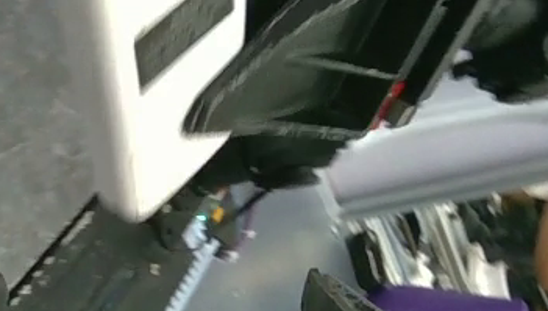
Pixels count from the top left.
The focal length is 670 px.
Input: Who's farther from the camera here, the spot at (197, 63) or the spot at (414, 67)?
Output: The spot at (414, 67).
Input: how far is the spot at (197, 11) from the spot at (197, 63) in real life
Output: About 1.6 centimetres.
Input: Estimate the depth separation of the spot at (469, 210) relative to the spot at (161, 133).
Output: About 136.7 centimetres.
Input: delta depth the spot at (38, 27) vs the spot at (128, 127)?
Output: About 33.2 centimetres.
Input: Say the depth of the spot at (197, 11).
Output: About 16.5 centimetres.
